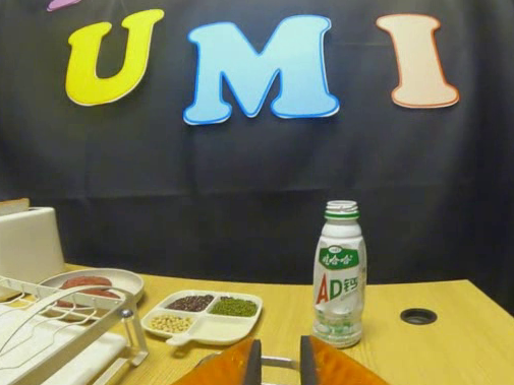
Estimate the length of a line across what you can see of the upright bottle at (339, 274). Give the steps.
Real size ≈ 5.9 cm
Endpoints: (313, 274), (366, 274)
Apparent size = 366 − 313 = 53 px
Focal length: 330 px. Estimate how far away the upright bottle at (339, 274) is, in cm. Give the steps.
Depth = focal length × real size / apparent size = 330 × 5.9 / 53 = 36.7 cm
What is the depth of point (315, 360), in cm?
11.9
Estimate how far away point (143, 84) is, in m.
0.704
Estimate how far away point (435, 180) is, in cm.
68.3
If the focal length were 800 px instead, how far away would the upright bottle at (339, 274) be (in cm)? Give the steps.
Depth = focal length × real size / apparent size = 800 × 5.9 / 53 = 89.1 cm
